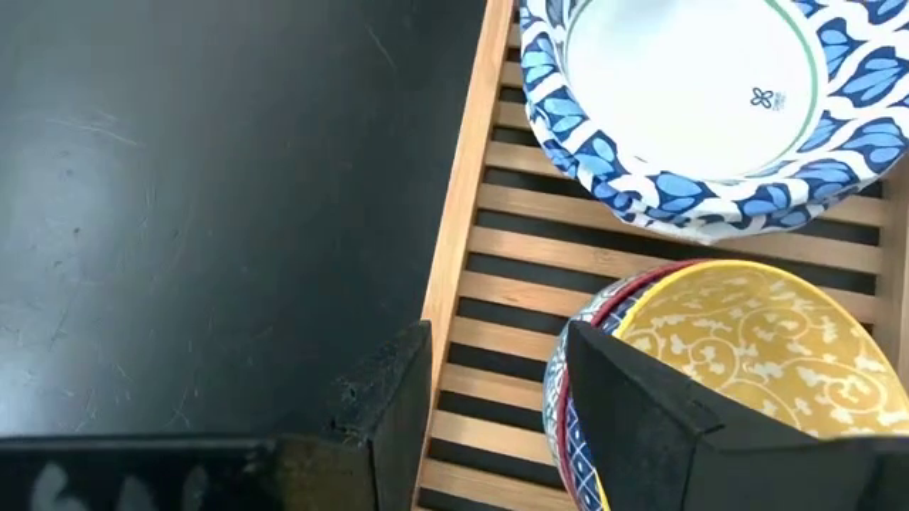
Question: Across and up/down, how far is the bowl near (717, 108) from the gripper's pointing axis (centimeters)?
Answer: It's 12.6 centimeters right and 4.8 centimeters up in the gripper's frame.

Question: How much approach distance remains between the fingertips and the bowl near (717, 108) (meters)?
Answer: Something like 0.157 meters.

